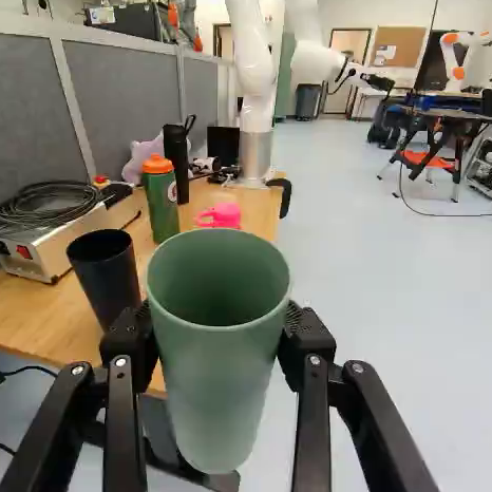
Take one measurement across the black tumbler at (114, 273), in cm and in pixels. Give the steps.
Actual size ≈ 7.7 cm
Edges: (82, 288), (135, 264)
Apparent size = √((135 − 82)² + (288 − 264)²) = 58 px
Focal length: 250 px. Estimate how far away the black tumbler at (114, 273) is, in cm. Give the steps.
Depth = focal length × actual size / apparent size = 250 × 7.7 / 58 = 33.2 cm
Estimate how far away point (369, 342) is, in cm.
123.0
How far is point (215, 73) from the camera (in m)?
1.95
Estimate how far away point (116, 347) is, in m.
0.12
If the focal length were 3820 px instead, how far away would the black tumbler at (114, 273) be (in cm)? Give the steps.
Depth = focal length × actual size / apparent size = 3820 × 7.7 / 58 = 507.1 cm
